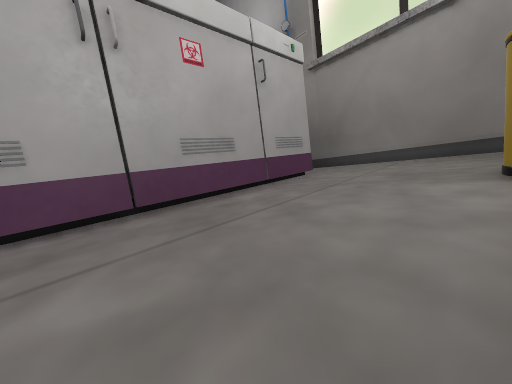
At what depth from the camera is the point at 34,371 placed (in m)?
0.141

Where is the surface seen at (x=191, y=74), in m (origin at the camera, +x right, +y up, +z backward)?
(-0.259, 0.472, -0.820)

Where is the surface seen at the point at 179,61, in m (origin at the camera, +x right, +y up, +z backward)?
(-0.295, 0.503, -0.787)

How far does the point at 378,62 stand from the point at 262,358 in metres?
2.059

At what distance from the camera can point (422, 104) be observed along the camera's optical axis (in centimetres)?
144.3

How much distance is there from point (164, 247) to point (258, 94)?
0.952m

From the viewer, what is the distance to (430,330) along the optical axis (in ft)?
0.433

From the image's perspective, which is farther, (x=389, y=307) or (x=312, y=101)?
(x=312, y=101)

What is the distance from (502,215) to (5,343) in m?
0.590

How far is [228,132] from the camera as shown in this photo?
94.3 cm

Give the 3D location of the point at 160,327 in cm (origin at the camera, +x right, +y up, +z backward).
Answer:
(-7.8, -11.0, -16.6)

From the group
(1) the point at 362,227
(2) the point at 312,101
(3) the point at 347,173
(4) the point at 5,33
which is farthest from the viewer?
(2) the point at 312,101

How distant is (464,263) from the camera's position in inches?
7.74

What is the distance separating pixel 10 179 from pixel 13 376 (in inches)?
23.52

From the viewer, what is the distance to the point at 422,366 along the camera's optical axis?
0.365 feet

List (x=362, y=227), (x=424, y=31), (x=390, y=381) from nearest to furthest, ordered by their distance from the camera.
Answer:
(x=390, y=381) < (x=362, y=227) < (x=424, y=31)

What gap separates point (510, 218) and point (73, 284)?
0.593 meters

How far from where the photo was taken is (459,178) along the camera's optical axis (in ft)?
1.980

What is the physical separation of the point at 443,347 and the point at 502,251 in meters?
0.169

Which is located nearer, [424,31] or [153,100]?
[153,100]

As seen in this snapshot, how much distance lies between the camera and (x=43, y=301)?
0.230 meters

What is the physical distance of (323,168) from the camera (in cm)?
190.4

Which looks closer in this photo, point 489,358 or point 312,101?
point 489,358
